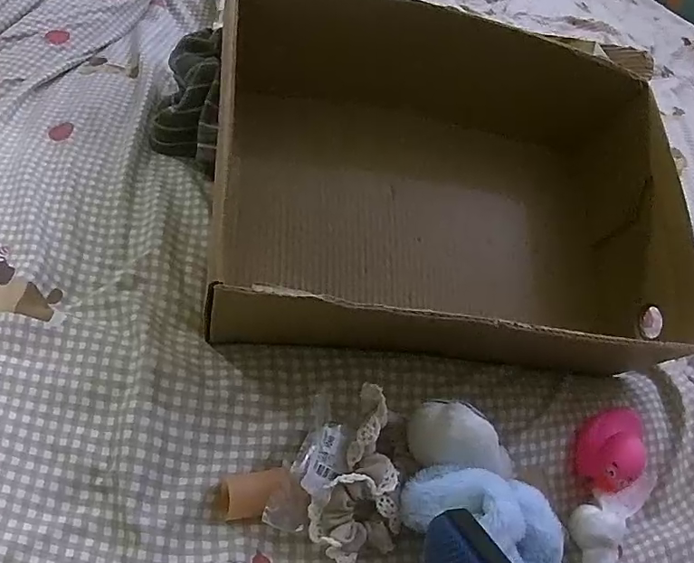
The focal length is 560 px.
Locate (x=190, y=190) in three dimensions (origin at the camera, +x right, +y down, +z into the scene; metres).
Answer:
(-0.100, -0.061, 0.353)

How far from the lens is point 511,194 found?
0.387 m

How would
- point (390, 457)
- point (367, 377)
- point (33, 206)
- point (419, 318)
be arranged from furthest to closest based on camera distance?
1. point (33, 206)
2. point (367, 377)
3. point (390, 457)
4. point (419, 318)

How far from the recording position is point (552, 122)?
0.385m

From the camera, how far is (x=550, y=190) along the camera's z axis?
0.400m

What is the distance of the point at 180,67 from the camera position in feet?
1.231

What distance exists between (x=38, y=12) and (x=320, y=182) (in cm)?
36.6

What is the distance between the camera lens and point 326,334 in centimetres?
26.2

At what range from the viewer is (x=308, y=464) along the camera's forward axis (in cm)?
21.9

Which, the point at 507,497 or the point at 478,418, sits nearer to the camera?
the point at 507,497

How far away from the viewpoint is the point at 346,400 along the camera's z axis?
0.268 m

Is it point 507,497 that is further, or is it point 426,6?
point 426,6

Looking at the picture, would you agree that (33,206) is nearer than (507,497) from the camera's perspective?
No

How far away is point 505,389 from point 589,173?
20.5 cm

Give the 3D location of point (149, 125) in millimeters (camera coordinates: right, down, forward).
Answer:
(-144, -123, 395)

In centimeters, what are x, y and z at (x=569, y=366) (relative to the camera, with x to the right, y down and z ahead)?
(13.4, 4.5, 30.9)

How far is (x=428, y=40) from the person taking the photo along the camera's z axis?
0.316 metres

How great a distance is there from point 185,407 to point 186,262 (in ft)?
0.324

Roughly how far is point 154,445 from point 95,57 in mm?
407

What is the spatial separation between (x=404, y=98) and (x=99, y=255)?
0.742ft

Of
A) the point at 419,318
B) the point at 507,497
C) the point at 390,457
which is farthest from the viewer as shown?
the point at 390,457

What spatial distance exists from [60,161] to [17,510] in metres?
0.248

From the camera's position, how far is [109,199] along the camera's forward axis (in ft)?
1.097
